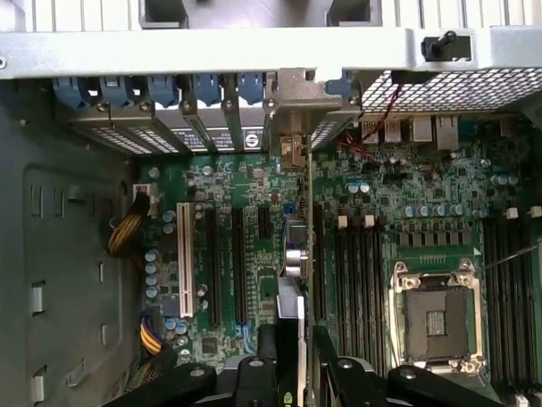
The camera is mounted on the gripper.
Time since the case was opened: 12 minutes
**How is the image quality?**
The photo is a little soft and grainy, but the main parts are easy to make out.

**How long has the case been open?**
12 minutes

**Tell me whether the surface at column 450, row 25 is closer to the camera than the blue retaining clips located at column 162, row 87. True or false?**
False.

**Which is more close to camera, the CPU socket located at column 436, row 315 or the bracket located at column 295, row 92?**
The bracket.

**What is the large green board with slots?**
Motherboard

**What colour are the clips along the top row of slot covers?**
Blue

